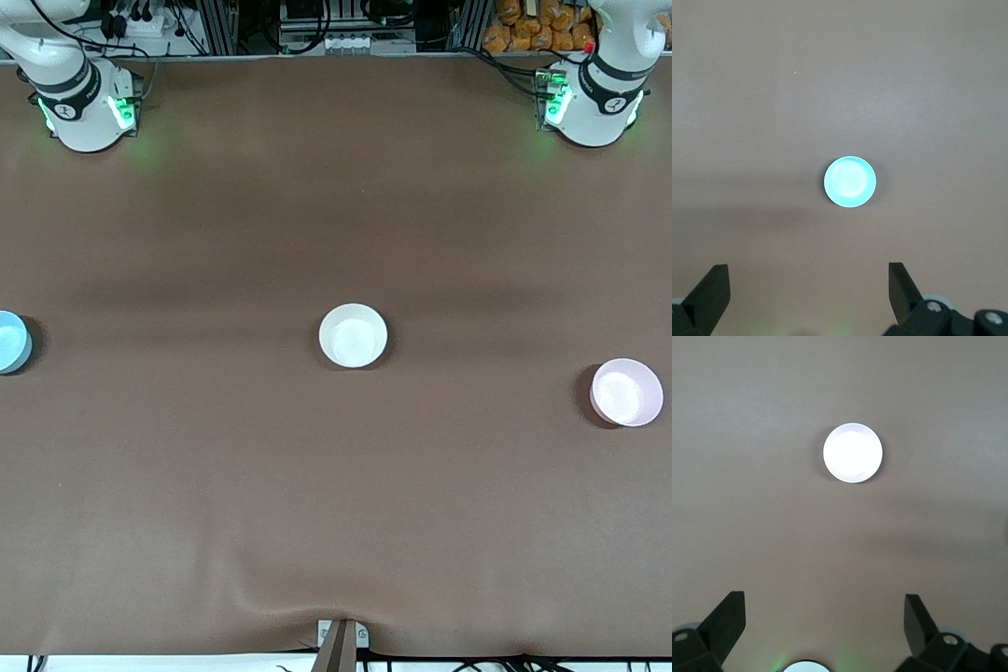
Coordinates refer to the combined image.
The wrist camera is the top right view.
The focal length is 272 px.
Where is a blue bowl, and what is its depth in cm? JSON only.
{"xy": [849, 182], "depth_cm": 65.5}
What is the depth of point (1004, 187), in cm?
66.6
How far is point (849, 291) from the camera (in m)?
0.707
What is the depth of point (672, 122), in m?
0.655
